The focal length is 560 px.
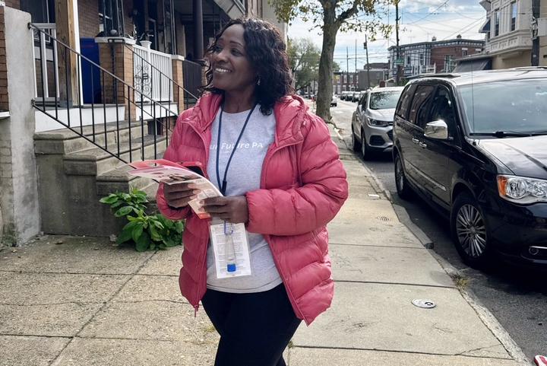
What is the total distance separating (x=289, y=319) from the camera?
2074 millimetres

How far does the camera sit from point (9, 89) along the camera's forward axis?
208 inches

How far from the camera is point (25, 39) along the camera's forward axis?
551 centimetres

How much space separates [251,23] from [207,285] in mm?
1043

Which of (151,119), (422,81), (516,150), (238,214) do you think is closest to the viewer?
(238,214)

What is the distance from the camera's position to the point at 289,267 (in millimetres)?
2037

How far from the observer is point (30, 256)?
17.0ft

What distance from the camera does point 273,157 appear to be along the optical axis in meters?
2.06

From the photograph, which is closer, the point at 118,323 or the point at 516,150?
the point at 118,323

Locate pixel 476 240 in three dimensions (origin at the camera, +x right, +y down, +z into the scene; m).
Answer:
(1.86, 0.52, 5.13)

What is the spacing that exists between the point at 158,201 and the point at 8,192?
3.67 m

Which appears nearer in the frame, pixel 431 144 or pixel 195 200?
pixel 195 200

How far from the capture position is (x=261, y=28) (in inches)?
87.1

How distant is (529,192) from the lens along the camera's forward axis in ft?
14.9

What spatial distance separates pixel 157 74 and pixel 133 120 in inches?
93.2

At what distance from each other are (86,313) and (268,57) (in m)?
2.56

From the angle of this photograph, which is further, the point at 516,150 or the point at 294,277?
the point at 516,150

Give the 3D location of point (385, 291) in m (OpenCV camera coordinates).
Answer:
(0.89, 0.86, 4.47)

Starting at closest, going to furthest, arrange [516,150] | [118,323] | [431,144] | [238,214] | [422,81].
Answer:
[238,214], [118,323], [516,150], [431,144], [422,81]

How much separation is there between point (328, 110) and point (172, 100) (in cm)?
1404

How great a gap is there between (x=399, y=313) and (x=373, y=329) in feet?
1.15

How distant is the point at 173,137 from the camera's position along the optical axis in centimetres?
236

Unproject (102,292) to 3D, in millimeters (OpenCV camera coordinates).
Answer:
(-1311, 837, 4301)
